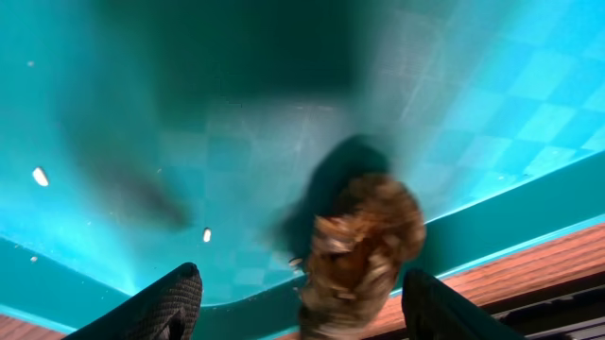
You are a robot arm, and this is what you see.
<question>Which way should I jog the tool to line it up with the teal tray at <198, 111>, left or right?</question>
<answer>Left</answer>
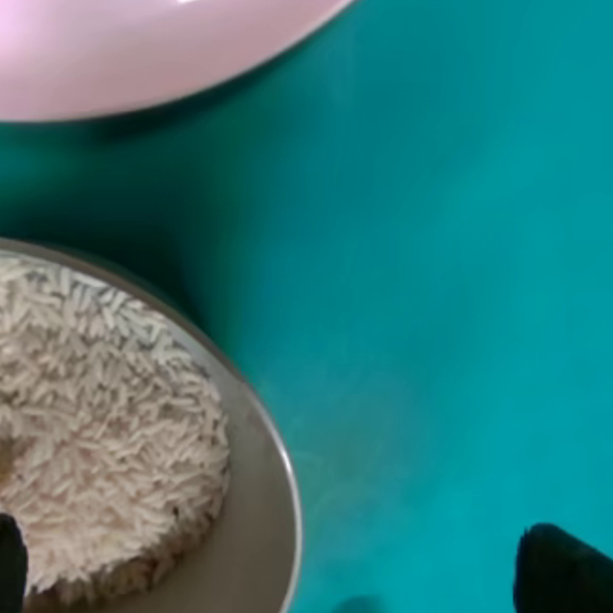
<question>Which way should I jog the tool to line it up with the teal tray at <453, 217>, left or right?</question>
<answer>Right</answer>
